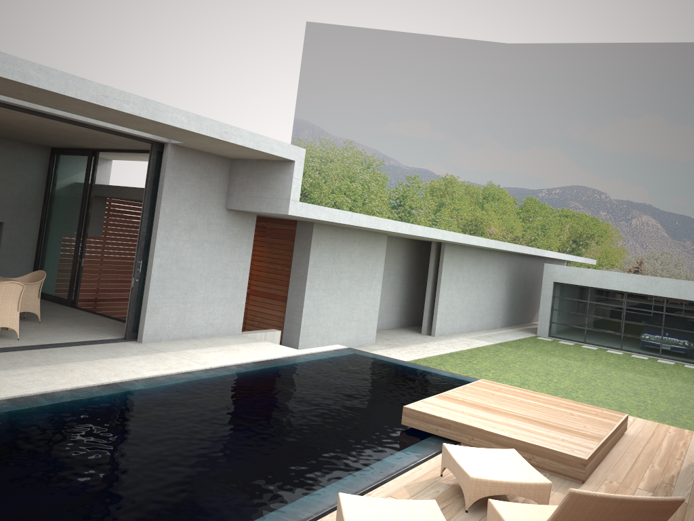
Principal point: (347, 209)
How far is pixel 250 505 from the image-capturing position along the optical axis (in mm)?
4479

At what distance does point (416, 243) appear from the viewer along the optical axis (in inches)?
811

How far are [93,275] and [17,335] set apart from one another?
20.1ft

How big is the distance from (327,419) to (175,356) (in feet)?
10.5

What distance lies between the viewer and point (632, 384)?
14.9 m

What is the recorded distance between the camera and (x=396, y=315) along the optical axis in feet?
64.9

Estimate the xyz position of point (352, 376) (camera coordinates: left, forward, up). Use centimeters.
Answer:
(-8, 917, -254)

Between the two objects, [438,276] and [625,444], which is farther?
[438,276]

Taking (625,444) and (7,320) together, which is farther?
(7,320)

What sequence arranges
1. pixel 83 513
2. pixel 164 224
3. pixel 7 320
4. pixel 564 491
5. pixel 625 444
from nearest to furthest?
pixel 83 513
pixel 564 491
pixel 625 444
pixel 7 320
pixel 164 224

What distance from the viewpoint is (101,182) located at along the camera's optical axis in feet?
46.5

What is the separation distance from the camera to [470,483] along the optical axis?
4.78m

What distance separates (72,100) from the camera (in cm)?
700

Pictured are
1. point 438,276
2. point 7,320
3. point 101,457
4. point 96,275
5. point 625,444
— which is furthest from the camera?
point 438,276

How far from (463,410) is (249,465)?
9.36 ft

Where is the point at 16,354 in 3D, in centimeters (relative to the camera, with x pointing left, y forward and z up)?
(441, 799, -192)

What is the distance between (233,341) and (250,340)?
0.41m

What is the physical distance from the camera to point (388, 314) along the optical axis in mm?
19336

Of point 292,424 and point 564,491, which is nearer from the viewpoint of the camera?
point 564,491

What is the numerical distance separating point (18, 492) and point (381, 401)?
463 centimetres

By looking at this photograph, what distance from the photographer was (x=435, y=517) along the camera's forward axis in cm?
401

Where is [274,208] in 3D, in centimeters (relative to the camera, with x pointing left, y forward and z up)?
(125, 1028, 3)

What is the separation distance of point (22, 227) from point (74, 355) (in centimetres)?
561
